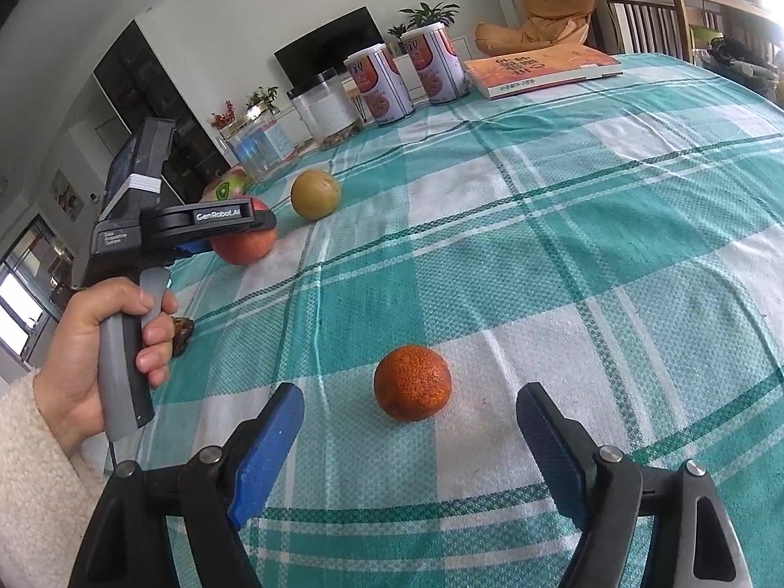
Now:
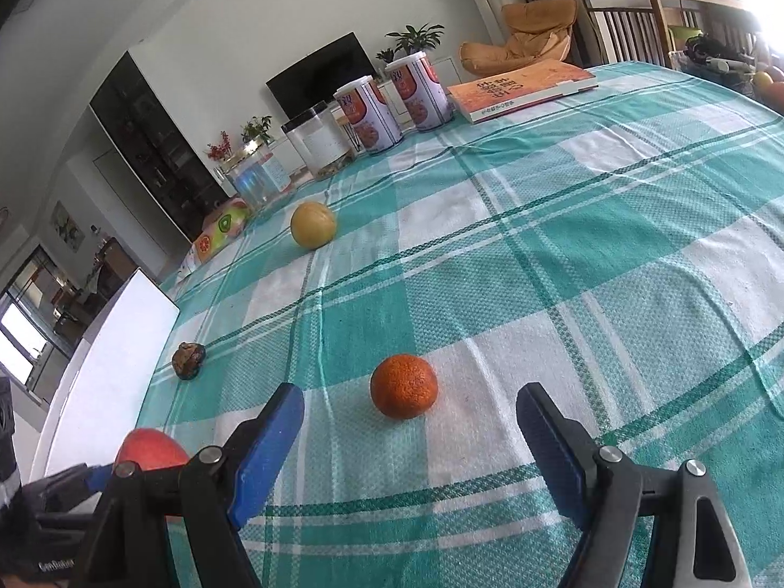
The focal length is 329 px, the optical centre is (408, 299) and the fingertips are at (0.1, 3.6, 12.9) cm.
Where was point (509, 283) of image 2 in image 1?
[532, 270]
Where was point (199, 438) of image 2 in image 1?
[184, 421]
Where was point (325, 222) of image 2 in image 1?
[328, 191]
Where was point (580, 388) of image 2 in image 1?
[610, 396]
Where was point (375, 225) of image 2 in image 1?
[383, 198]
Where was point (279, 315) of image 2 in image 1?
[274, 290]
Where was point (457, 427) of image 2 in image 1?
[472, 432]
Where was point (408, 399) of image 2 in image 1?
[419, 400]
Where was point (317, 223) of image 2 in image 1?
[320, 192]
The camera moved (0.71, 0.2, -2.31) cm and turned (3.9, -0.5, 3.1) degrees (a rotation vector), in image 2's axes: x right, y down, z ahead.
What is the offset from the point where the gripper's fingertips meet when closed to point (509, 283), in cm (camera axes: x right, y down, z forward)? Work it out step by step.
Match in image 1: (532, 270)
Lens distortion: too large to triangulate
Depth ≈ 18.8 cm
Right of the camera ≈ 5.9 cm
Down from the camera ≈ -1.0 cm
Offset = (right, down, depth) - fingertips = (5.9, -1.0, 18.8) - (0.1, 3.6, 12.9) = (5.8, -4.6, 5.9) cm
Between the fingers? no
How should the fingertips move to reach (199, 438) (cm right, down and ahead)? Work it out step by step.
Match in image 1: (184, 421)
Lens distortion: significant, but it mostly cancels in the depth
Corrected for the turn = (184, 421) rotated by (-3.9, 0.5, -3.1) degrees = (189, 459)
Disparity in y = 459 - 438 = 21 px
Pixels from centre = 459 - 299 = 160 px
Depth = (focal length * move down - pixels from centre * move ahead) / disparity = (329 * 0.2 - 160 * (-2.31)) / 21 = (65.8 - (-369.6)) / 21 = 435.4 / 21 = 20.7 cm
Right of the camera ≈ -16.8 cm
Down from the camera ≈ 11.1 cm
Offset = (right, down, depth) - fingertips = (-16.8, 11.1, 20.7) - (0.1, 3.6, 12.9) = (-16.9, 7.5, 7.8) cm
Between the fingers? no
